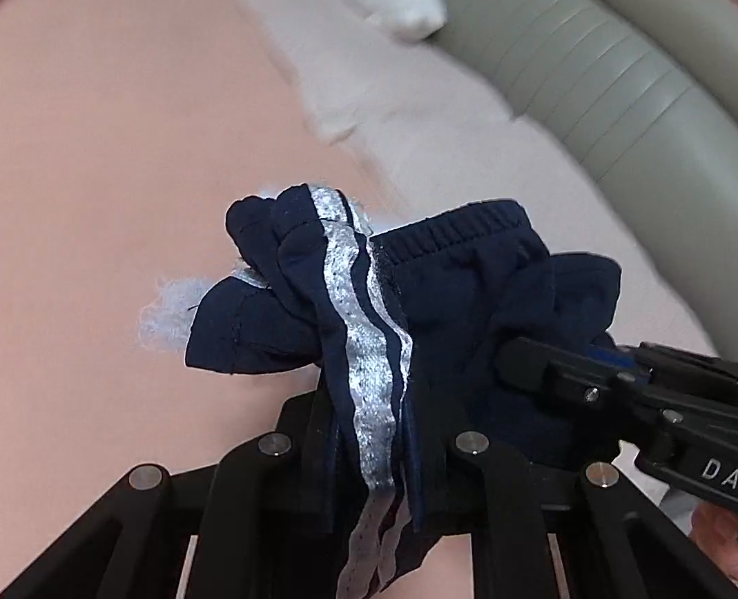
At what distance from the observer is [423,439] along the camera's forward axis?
8.9 centimetres

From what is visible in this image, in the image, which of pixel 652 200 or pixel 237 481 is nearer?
pixel 237 481

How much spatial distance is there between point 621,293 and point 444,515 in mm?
557

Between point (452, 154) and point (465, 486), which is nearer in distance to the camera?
point (465, 486)

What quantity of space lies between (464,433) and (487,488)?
1.8cm

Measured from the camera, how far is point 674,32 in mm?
518

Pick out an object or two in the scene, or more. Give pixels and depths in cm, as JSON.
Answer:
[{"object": "grey padded headboard", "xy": [586, 56], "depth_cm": 65.0}]

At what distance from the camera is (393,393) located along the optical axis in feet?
0.342

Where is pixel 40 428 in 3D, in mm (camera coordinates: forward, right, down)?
(206, -212, 91)

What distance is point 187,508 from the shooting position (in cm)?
7.2

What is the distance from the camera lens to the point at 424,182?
1.722 ft

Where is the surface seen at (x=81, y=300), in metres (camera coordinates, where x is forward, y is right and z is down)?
(0.268, -0.218, 0.007)

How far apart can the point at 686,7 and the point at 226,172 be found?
2.777ft

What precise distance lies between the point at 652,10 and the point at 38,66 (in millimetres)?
1030

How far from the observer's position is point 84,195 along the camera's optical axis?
1.031 feet

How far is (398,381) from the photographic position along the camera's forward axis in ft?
0.348

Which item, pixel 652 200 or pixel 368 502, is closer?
pixel 368 502

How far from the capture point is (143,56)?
463 mm
